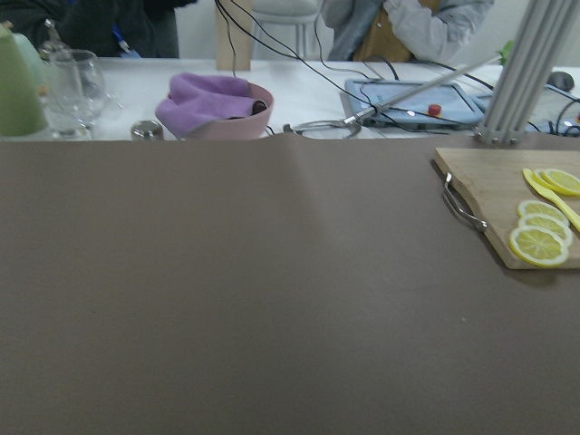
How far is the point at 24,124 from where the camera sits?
62.5cm

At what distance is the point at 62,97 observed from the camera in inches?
24.92

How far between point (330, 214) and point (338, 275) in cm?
9.9

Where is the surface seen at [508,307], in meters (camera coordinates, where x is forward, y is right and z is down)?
(0.410, 0.212, 0.085)

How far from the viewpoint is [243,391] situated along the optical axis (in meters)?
0.324

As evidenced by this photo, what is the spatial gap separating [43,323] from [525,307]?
0.443 m

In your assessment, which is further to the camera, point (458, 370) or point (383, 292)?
point (383, 292)

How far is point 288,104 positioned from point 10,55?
57.0cm

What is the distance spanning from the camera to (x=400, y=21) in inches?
47.69

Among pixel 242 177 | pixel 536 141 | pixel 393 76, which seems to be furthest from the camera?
pixel 393 76

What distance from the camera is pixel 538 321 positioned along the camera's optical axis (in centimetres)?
39.9

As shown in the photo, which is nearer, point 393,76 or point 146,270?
point 146,270

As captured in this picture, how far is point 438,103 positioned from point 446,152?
42.4 centimetres

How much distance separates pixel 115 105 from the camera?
3.047ft

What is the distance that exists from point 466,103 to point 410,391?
2.736ft

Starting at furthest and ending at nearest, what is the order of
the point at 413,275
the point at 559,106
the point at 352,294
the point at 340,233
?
the point at 559,106, the point at 340,233, the point at 413,275, the point at 352,294

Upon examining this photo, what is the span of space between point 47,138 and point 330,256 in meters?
0.495

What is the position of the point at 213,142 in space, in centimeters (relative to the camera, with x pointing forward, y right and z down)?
(61.8, -11.3, -11.3)

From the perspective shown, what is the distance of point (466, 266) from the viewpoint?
450 mm

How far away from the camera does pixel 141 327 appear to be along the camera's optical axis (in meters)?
0.362

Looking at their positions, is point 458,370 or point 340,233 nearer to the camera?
point 458,370

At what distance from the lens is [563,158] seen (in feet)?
2.042

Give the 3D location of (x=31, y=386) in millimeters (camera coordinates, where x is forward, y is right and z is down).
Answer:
(314, -194, 125)
